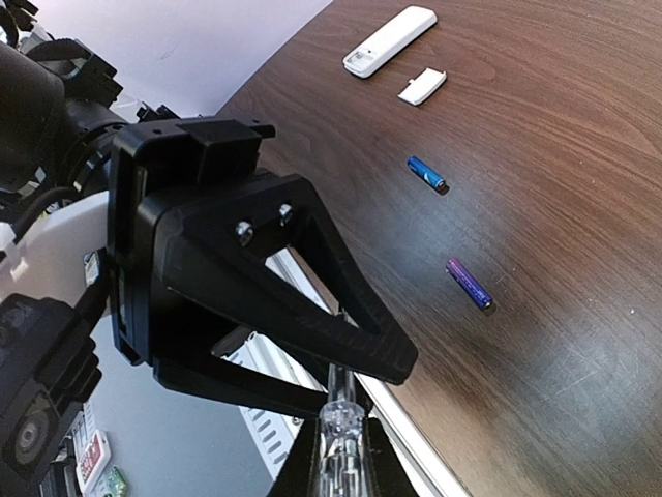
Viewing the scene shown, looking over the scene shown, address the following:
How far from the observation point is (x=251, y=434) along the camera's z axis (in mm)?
277

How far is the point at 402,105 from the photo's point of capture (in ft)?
1.128

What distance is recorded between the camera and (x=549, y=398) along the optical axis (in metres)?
0.174

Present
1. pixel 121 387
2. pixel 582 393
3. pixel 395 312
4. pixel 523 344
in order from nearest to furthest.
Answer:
pixel 582 393
pixel 523 344
pixel 395 312
pixel 121 387

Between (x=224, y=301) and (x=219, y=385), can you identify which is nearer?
(x=224, y=301)

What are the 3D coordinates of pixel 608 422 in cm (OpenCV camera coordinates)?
(16.2, 10.5, 14.6)

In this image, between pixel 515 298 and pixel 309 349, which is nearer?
pixel 309 349

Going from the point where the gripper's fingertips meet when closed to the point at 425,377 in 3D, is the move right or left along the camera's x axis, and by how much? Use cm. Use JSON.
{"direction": "right", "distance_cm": 6.0}

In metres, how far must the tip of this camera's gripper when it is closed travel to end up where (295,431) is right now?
0.193

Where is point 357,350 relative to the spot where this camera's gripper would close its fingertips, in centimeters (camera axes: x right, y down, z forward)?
(0.4, -2.6, 0.3)

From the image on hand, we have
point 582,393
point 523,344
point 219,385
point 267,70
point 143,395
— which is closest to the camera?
point 219,385

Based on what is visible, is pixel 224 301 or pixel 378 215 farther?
pixel 378 215

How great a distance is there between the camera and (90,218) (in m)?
0.100

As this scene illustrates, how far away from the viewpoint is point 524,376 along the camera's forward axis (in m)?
0.189

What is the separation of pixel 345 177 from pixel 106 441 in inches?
20.02

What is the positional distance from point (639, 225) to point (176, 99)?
73.4 cm

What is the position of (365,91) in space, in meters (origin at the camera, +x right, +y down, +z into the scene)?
(0.035, -0.182, 0.386)

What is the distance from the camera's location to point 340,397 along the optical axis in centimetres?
9.4

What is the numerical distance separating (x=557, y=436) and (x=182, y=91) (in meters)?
0.748

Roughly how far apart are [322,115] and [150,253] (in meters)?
0.363

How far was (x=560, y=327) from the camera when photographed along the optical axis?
188mm

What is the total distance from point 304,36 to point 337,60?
0.164 m

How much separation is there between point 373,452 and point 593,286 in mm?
196

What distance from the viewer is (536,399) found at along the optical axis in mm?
179

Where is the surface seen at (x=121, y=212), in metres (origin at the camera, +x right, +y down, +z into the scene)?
(-0.064, -0.010, 0.092)

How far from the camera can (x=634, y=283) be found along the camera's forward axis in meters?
0.168

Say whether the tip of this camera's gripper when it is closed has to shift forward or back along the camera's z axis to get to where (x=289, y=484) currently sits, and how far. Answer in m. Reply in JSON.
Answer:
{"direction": "back", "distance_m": 0.032}
